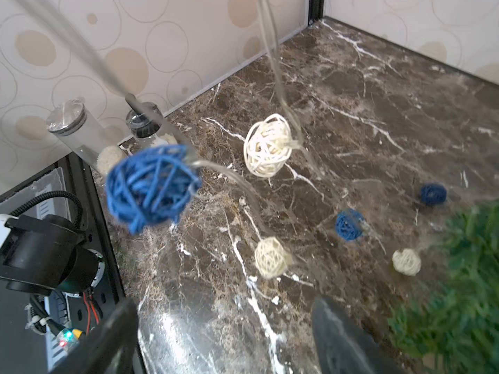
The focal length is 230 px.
> How far forward must the end effector still travel before its fingertips come level with the blue ball at pixel (433, 192)? Roughly is fine.
231 mm.
> does the gripper need to shift left to line up with the blue ball at pixel (433, 192)
No.
